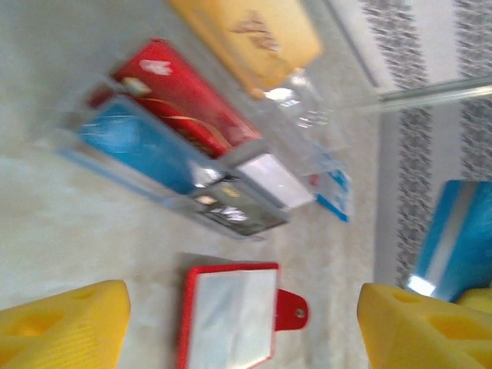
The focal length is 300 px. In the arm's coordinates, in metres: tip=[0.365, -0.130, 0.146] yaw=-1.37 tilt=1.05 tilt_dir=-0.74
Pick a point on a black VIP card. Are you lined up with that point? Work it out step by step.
Black VIP card: at (233, 205)
Where the gripper would land if it went straight down: (55, 257)
Gap right in the picture ≈ 0.111 m
Gap up in the picture ≈ 0.032 m
Picture right, in the arm's axes = (cos(yaw), sin(yaw)) = (cos(-1.37), sin(-1.37)) = (0.199, -0.980)
Picture up, in the arm's axes = (-sin(yaw), cos(yaw)) = (0.980, 0.199)
Move = gap right × picture right + gap up × picture up = 0.111 × (0.199, -0.980) + 0.032 × (0.980, 0.199) = (0.053, -0.102) m
Goal = tip + move = (0.365, -0.130) + (0.053, -0.102) = (0.418, -0.232) m
Distance to move = √(0.053² + (-0.102)²) = 0.115 m
Lined up (within 0.02 m)? 0.115 ≥ 0.02, so no
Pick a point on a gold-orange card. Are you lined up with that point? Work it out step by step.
Gold-orange card: at (264, 38)
Where the gripper would land if it went straight down: (55, 257)
Gap right in the picture ≈ 0.063 m
Gap up in the picture ≈ 0.126 m
Picture right, in the arm's axes = (cos(yaw), sin(yaw)) = (cos(-1.37), sin(-1.37)) = (0.199, -0.980)
Picture up, in the arm's axes = (-sin(yaw), cos(yaw)) = (0.980, 0.199)
Move = gap right × picture right + gap up × picture up = 0.063 × (0.199, -0.980) + 0.126 × (0.980, 0.199) = (0.136, -0.037) m
Goal = tip + move = (0.365, -0.130) + (0.136, -0.037) = (0.501, -0.167) m
Distance to move = √(0.136² + (-0.037)²) = 0.141 m
Lined up (within 0.02 m)? 0.141 ≥ 0.02, so no
